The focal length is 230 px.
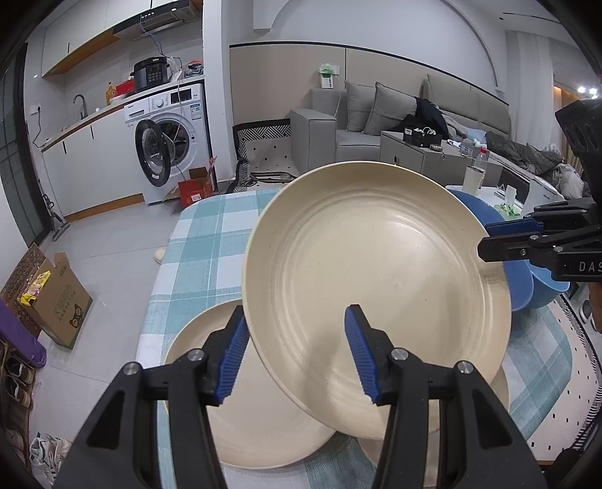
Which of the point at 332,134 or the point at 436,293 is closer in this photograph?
the point at 436,293

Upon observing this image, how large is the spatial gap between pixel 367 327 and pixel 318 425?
0.486 feet

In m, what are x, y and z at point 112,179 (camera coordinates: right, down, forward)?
(-1.569, -0.588, 1.403)

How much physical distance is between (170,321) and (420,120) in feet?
6.68

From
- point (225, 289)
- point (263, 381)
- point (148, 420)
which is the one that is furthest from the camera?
point (225, 289)

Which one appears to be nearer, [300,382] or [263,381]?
[300,382]

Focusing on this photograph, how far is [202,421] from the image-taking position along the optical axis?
4.6cm

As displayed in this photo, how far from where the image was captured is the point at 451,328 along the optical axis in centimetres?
13.3

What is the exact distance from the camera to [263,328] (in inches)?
4.52

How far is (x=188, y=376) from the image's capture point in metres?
0.06

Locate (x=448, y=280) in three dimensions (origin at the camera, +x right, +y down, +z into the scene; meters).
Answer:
(0.116, 0.023, 0.151)

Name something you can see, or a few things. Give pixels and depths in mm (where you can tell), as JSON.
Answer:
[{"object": "cardboard box", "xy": [56, 296]}, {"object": "large cream plate", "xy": [376, 285], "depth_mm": 149}, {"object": "grey sofa", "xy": [358, 124], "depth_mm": 1696}, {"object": "washing machine", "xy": [169, 147], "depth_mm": 1157}]

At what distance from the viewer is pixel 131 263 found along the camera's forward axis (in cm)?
102.9

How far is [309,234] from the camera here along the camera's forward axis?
16.2 centimetres

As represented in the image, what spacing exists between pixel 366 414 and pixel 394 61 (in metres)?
2.60

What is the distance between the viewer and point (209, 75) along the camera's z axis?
1111 millimetres

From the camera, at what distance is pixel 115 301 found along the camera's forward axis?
820mm

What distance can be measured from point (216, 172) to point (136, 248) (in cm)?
79.9
